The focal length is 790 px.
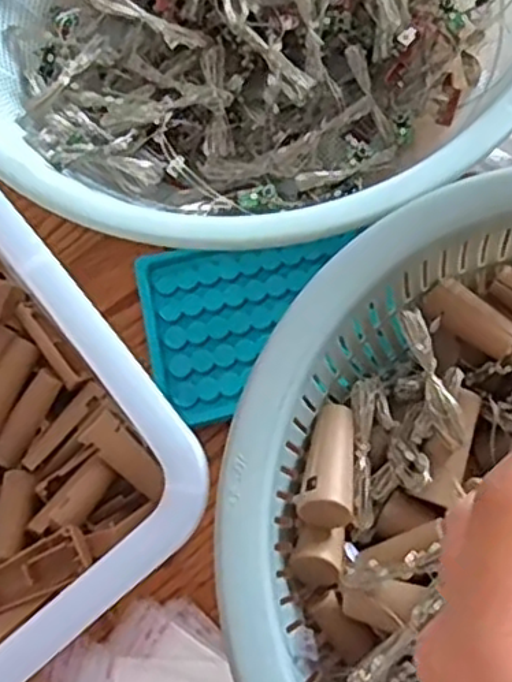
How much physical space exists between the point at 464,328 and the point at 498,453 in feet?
0.181

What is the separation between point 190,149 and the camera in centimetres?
44.2

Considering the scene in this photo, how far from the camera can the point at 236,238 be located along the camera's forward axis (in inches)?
13.16

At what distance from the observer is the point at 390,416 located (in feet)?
1.143

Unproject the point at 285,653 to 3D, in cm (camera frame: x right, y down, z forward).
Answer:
(1.1, 11.1, 29.4)

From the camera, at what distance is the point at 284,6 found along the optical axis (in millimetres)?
411

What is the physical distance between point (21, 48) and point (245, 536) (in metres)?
0.306

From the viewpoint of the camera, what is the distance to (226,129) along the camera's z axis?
16.92 inches

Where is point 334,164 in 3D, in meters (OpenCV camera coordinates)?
(0.044, -0.098, 0.428)

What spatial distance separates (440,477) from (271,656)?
3.83 inches

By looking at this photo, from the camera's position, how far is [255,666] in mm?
286

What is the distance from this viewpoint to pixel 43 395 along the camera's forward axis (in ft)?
1.328

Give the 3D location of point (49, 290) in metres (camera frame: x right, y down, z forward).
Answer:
(-0.085, -0.022, 0.333)

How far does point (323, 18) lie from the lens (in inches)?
16.29

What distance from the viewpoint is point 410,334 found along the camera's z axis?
1.097 ft

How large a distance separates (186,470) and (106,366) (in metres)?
0.054

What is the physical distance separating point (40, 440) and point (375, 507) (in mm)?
168

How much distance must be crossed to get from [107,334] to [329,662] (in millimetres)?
160
